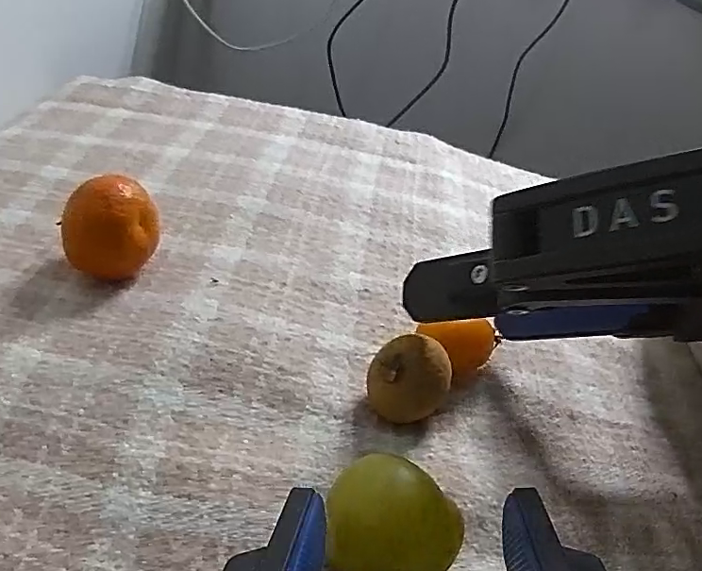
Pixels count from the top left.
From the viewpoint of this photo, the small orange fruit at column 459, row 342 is 19.2 cm away.
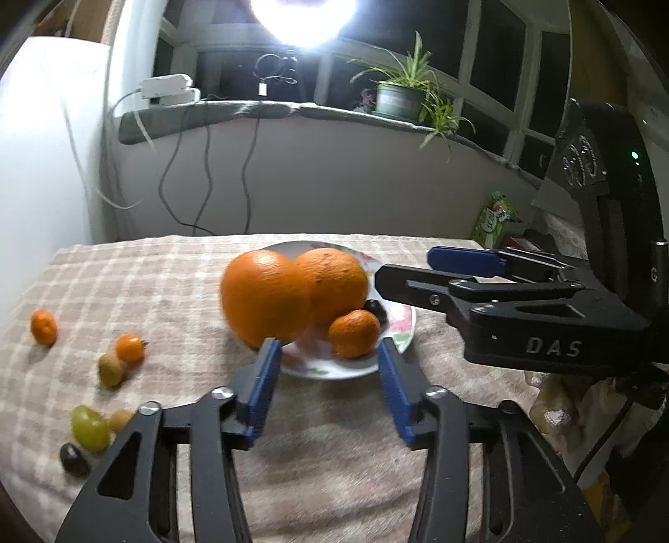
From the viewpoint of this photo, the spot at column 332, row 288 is 20.2 cm away.
